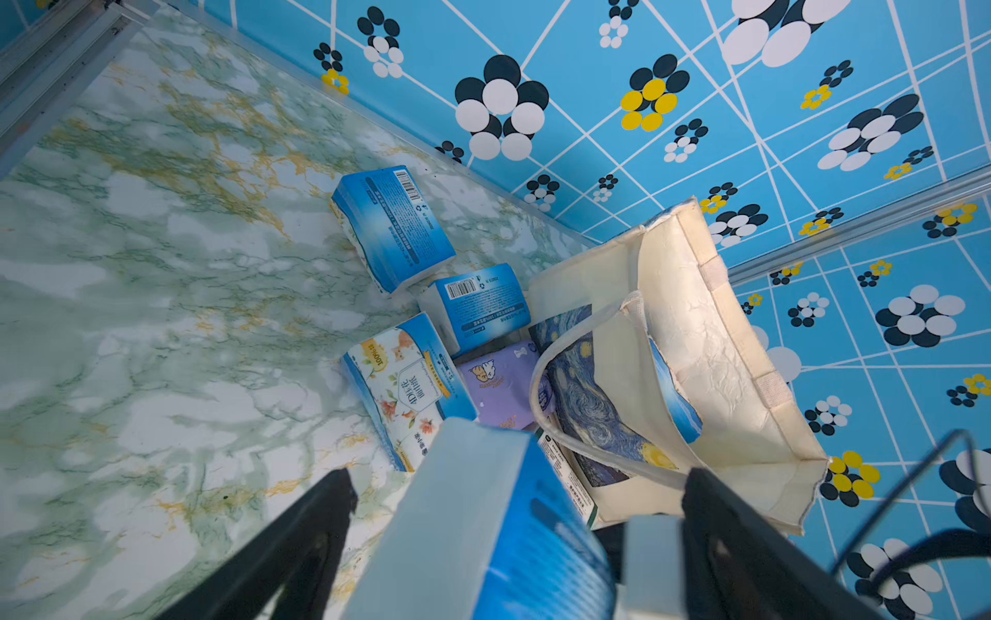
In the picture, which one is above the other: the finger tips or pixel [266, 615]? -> The finger tips.
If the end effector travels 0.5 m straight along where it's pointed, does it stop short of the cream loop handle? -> No.
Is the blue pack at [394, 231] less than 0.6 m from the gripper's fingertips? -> Yes.
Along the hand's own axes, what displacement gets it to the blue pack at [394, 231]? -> 0.141 m left, then 0.039 m down, then 0.339 m forward.
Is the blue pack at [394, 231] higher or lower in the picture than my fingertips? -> Higher.
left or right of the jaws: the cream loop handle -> Right.
